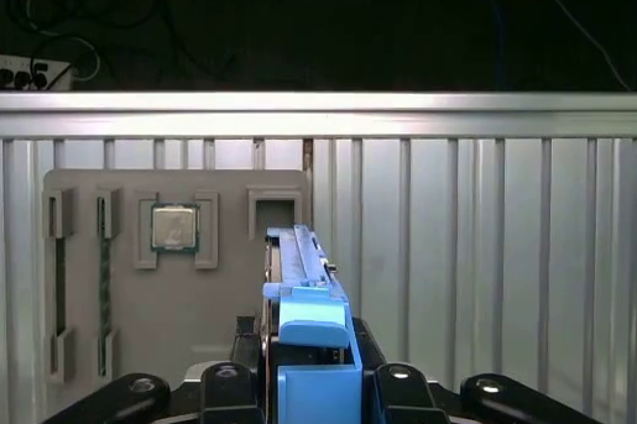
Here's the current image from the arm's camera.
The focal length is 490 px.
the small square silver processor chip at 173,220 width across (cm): 3.3
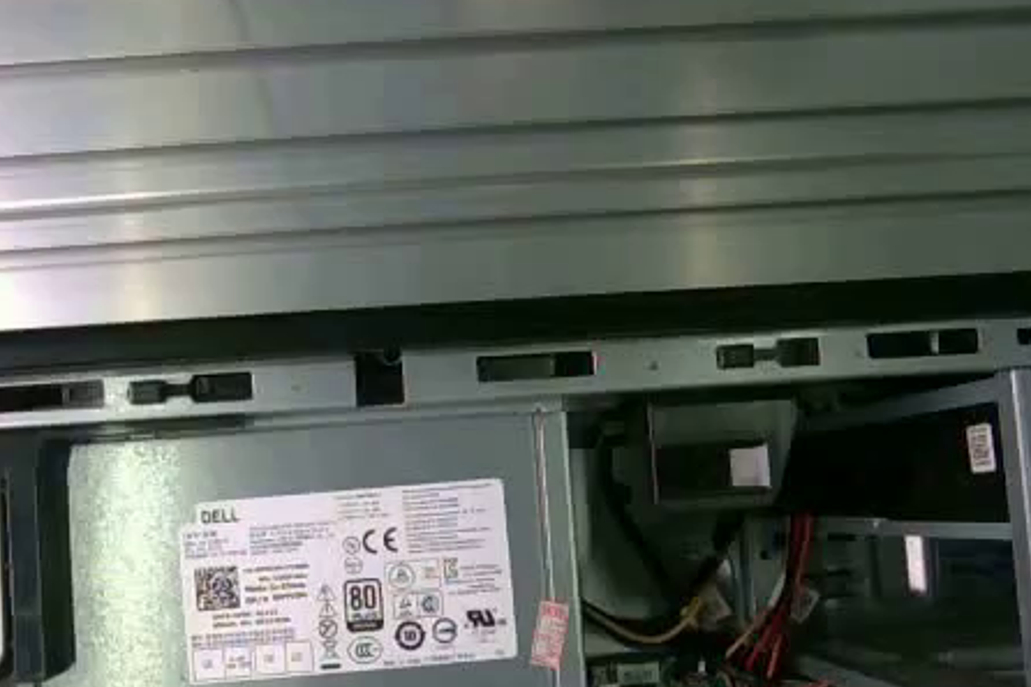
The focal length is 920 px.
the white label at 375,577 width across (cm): 4.2
